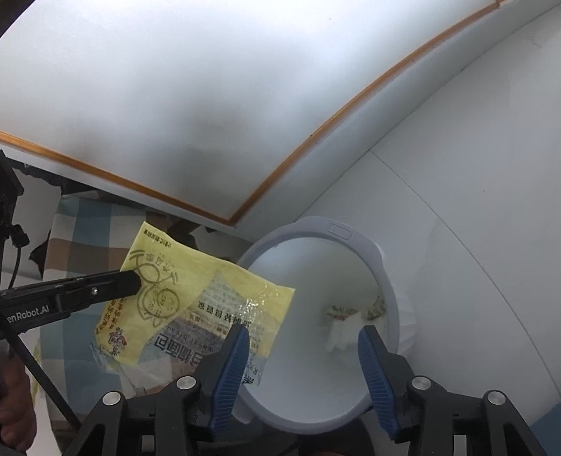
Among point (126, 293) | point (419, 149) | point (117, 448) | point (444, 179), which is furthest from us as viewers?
point (419, 149)

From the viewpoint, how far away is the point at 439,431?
0.044m

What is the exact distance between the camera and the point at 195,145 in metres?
0.343

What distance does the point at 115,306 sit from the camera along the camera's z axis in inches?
6.22

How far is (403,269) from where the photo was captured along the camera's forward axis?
383 millimetres

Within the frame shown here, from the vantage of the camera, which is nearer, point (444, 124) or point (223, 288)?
point (223, 288)

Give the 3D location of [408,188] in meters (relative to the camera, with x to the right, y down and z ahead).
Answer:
(0.216, -0.073, 0.415)

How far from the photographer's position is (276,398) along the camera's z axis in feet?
0.810

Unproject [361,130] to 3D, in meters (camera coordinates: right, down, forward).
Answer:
(0.138, -0.176, 0.433)

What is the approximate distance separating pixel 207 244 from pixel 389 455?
61.9 centimetres

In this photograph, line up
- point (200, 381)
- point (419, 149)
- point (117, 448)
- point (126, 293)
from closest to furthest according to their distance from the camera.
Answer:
point (117, 448)
point (200, 381)
point (126, 293)
point (419, 149)

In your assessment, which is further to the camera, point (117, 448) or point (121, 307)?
point (121, 307)

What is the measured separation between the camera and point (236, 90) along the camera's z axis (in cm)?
30.9

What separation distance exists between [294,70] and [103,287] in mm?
330

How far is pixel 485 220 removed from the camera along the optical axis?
1.038 ft

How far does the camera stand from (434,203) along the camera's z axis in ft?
1.240

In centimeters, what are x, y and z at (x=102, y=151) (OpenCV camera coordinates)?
(-23.1, -10.5, 27.8)

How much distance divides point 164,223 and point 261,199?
0.172 metres

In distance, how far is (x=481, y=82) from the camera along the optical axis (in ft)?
1.197

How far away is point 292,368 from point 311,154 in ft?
1.087

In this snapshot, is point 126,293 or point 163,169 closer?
point 126,293

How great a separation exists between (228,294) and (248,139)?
0.881 feet

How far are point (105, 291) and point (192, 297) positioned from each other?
6.2cm
